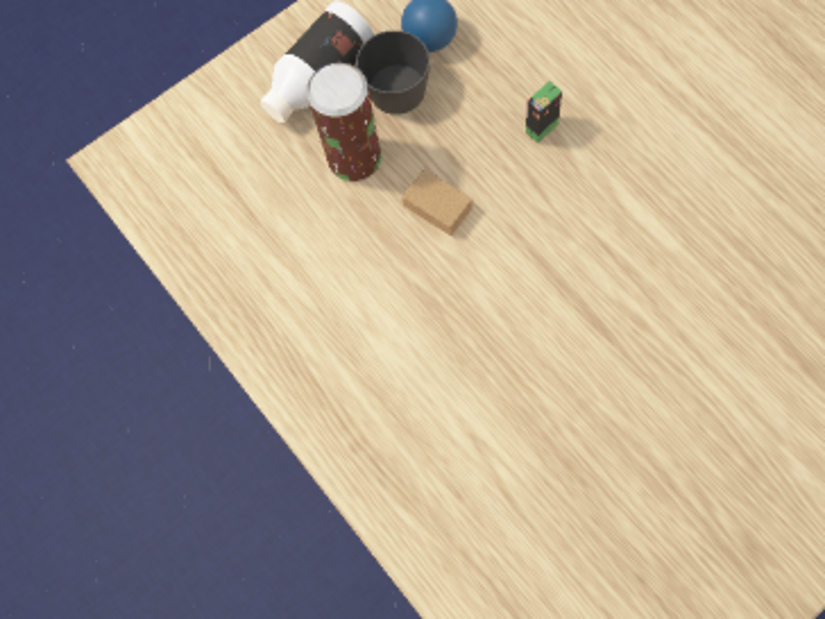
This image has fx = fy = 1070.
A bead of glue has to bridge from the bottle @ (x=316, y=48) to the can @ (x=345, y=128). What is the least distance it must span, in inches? Approx. 1.4 inches.
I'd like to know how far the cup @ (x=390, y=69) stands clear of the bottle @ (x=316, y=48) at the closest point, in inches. Approx. 0.4 inches.
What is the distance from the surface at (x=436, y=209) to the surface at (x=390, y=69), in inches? Approx. 6.8 inches.
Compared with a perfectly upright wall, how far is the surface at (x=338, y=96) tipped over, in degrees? Approx. 89°.
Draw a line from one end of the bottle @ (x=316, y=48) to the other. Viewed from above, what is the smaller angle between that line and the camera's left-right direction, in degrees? Approx. 52°.
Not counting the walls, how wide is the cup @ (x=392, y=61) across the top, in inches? Approx. 2.7 inches.
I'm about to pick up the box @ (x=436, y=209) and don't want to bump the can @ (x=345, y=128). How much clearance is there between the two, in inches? Approx. 1.7 inches.
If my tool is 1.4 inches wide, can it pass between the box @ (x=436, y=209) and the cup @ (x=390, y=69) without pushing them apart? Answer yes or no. Yes.
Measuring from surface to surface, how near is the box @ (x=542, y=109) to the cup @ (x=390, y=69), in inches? Approx. 4.0 inches.
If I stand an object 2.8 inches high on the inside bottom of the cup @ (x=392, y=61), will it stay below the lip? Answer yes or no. No.
